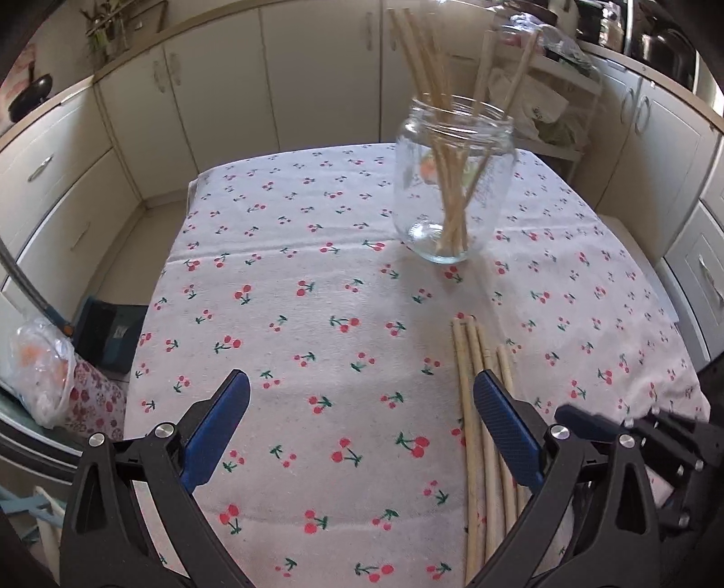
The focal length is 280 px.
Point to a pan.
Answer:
[30, 91]

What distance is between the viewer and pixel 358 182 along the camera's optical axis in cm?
28.8

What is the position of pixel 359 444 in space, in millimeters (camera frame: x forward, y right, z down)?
(135, -1, 81)

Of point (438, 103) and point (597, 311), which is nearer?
point (438, 103)

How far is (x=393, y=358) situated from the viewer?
0.167 metres

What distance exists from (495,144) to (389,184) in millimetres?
162

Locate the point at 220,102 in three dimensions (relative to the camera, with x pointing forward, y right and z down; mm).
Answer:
(720, -492, -674)

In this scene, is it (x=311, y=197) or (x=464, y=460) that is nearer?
(x=464, y=460)

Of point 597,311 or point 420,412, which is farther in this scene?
point 597,311

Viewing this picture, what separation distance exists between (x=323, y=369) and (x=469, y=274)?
5.21 inches

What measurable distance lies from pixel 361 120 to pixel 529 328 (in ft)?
3.045

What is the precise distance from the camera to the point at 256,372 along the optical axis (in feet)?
0.522

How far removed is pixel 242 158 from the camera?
3.036 ft

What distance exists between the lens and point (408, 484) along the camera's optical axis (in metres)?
0.120

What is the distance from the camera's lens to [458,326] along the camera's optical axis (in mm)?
178

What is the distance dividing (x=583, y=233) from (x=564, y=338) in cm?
16.6

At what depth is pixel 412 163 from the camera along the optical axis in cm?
16.5

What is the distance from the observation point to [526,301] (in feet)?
0.627
